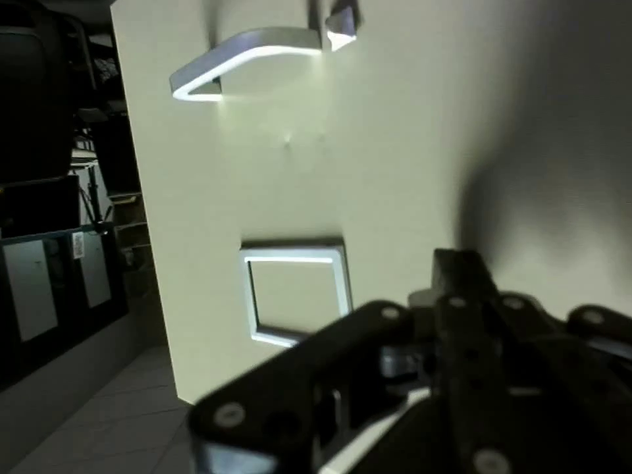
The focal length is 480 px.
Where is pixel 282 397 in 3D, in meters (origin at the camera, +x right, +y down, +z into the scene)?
(-0.006, 0.030, 0.091)

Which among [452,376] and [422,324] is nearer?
[452,376]

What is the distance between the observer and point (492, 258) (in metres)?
0.199

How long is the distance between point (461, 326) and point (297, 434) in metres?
0.045

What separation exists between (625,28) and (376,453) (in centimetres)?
16.0

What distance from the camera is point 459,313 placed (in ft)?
0.389

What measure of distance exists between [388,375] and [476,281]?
40 mm

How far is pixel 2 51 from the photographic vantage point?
154.6 cm

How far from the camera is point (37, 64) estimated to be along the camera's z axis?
1.572 m

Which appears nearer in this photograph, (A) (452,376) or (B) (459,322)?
(A) (452,376)

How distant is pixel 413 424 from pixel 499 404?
0.052 feet

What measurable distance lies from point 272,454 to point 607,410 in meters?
0.058

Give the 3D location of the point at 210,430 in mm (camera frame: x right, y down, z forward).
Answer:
(-18, 33, 83)

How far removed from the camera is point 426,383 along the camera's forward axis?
0.124m

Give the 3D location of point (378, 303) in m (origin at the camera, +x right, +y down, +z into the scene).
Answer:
(0.016, 0.017, 0.121)

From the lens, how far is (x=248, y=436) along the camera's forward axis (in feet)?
0.274

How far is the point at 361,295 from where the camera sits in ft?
0.870

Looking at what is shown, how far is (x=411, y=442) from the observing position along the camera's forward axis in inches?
3.22

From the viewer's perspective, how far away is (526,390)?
96mm

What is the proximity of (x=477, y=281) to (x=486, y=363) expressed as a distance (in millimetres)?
50
